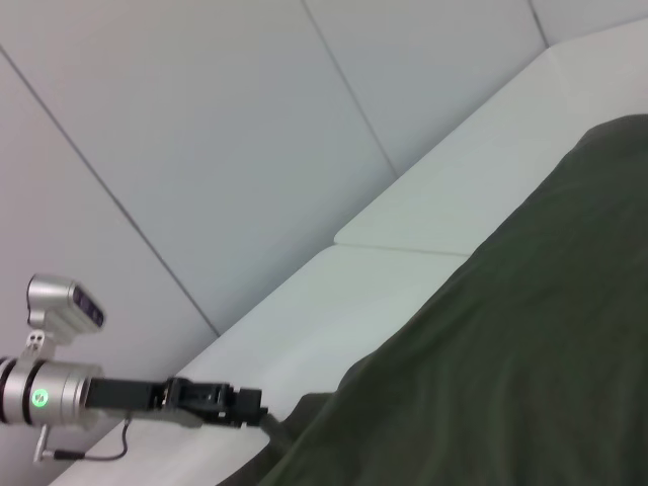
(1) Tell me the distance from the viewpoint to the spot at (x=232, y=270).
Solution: 892 mm
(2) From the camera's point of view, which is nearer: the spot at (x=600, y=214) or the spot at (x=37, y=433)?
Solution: The spot at (x=600, y=214)
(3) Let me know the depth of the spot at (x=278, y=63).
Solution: 885 mm
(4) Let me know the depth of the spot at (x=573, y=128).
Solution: 772 mm
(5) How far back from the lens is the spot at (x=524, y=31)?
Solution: 1059 mm
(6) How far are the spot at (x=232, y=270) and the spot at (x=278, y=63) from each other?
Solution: 307 mm
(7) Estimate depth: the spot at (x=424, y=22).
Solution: 977 mm
